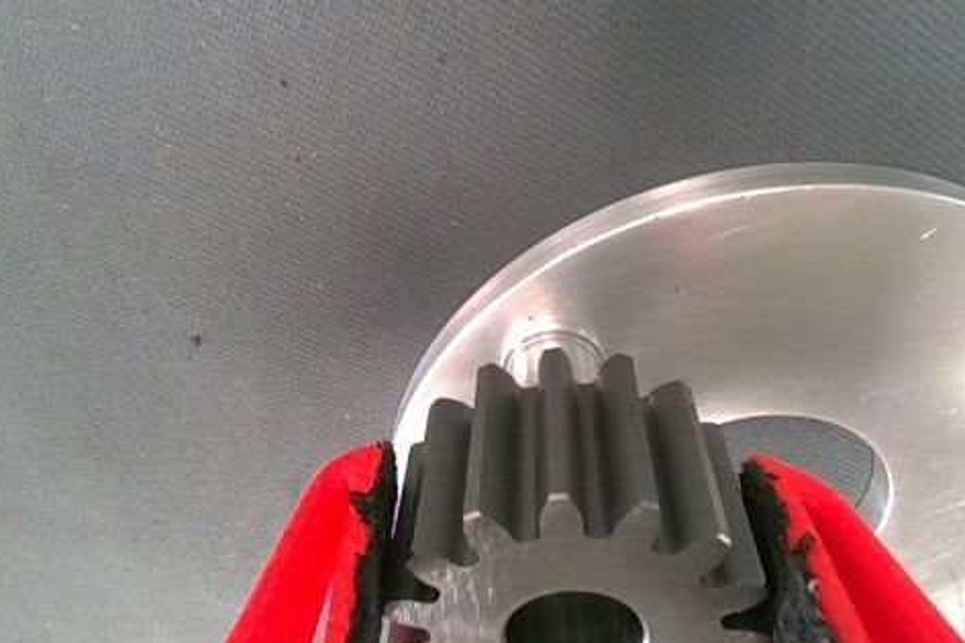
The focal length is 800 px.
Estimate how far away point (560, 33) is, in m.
0.11
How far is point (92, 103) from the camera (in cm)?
11.1
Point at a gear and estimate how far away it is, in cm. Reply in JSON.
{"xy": [576, 552], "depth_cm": 7.5}
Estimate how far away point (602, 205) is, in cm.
11.9
